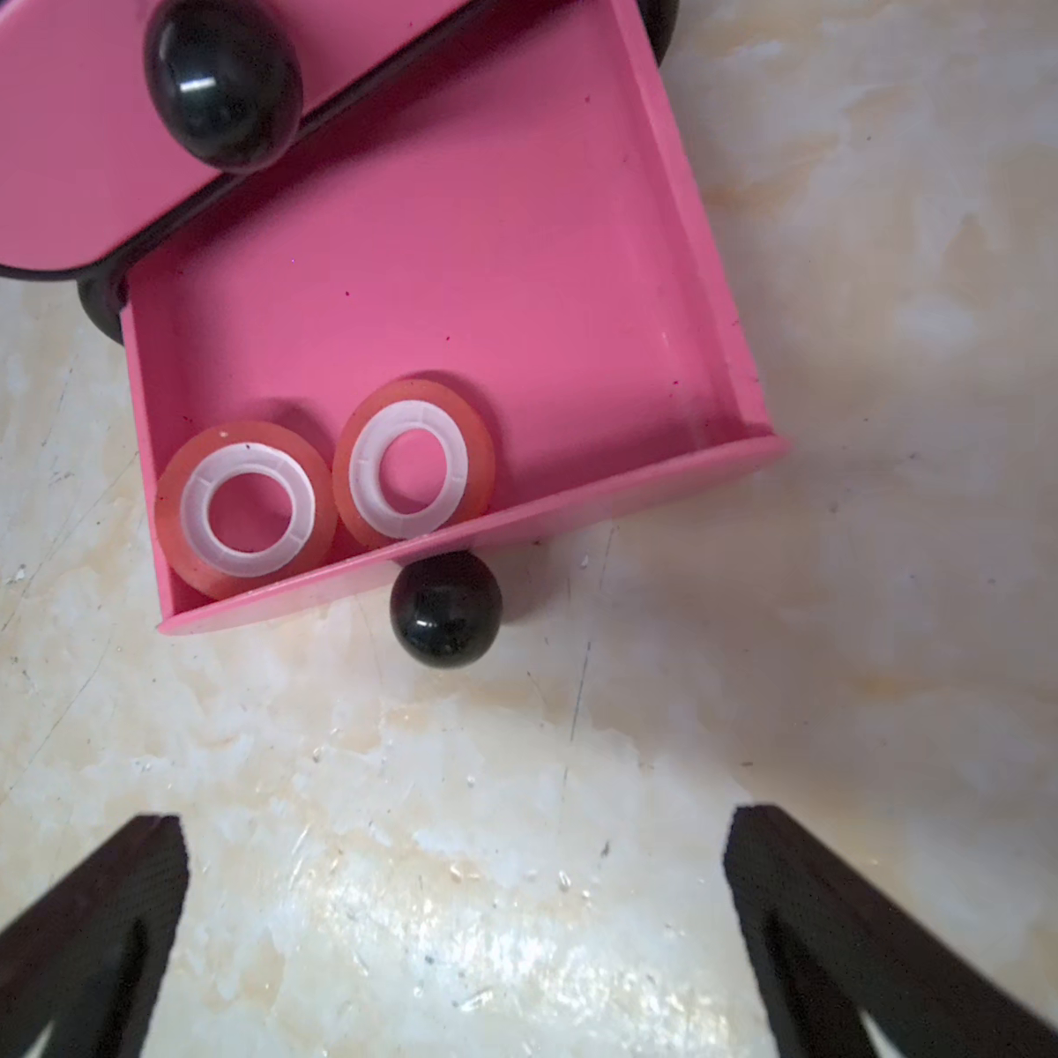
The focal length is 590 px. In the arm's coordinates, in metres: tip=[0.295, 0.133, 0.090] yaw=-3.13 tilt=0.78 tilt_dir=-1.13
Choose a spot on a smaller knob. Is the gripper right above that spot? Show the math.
Smaller knob: pixel (222, 68)
Spot straight below the gripper: (559, 777)
Offset right in the picture ≈ -0.039 m
Offset up in the picture ≈ 0.135 m
Picture right, in the arm's axes = (cos(yaw), sin(yaw)) = (cos(-3.13), sin(-3.13)) = (-1.000, -0.012)
Picture up, in the arm's axes = (-sin(yaw), cos(yaw)) = (0.012, -1.000)
Move = offset right × picture right + offset up × picture up = -0.039 × (-1.000, -0.012) + 0.135 × (0.012, -1.000) = (0.041, -0.135) m
New position = tip + move = (0.295, 0.133) + (0.041, -0.135) = (0.336, -0.002) m
Length of the move = √(0.041² + (-0.135)²) = 0.141 m
Lined up (within 0.02 m)? 0.141 ≥ 0.02, so no
